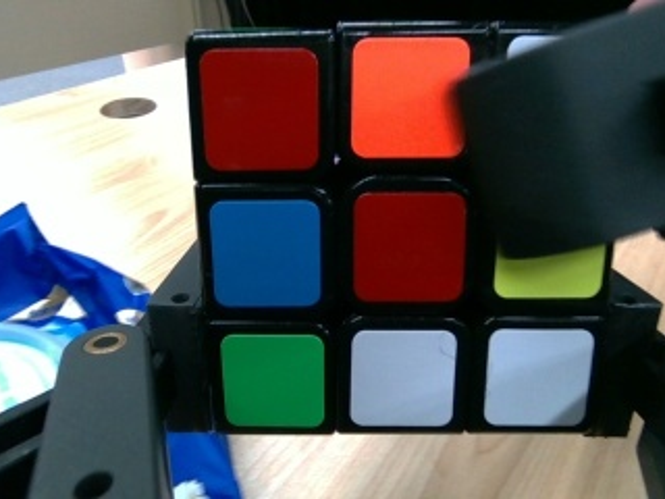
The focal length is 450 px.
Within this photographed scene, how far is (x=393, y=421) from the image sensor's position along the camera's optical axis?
75mm

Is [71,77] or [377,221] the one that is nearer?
[377,221]

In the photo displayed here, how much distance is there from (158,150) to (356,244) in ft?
1.053

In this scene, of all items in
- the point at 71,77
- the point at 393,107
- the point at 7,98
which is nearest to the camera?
the point at 393,107

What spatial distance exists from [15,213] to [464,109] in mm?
218

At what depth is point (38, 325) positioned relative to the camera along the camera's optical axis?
19.6 centimetres

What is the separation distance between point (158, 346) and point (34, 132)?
14.85 inches

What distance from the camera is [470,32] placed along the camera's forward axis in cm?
6.2

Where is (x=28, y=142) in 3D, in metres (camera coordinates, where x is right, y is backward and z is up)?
(-0.240, -0.350, 0.084)

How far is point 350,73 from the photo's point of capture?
0.208 feet

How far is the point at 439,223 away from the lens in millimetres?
68

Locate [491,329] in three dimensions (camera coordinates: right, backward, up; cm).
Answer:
(2.5, -7.2, -1.3)

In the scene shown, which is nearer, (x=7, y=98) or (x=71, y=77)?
(x=7, y=98)

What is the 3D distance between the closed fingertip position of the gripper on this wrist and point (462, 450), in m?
0.101

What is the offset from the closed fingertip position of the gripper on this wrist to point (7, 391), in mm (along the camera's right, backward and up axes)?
(-120, -37, -42)

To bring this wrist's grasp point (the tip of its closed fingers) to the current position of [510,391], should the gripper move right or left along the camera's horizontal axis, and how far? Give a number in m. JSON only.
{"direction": "right", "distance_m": 0.019}

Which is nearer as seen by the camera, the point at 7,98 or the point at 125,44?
the point at 7,98

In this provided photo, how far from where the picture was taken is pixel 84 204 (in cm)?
28.7

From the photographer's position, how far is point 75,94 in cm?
42.9

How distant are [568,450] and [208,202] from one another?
0.574 feet

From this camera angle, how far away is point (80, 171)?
319 mm

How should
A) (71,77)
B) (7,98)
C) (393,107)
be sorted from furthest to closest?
(71,77) > (7,98) > (393,107)

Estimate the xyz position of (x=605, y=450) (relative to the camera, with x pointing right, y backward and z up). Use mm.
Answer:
(107, -175, -78)

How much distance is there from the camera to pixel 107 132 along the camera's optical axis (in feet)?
1.214

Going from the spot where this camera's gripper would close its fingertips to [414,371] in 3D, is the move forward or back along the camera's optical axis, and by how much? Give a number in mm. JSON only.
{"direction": "back", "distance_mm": 39}

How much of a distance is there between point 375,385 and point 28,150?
0.369 metres

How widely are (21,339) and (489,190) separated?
18.3 cm
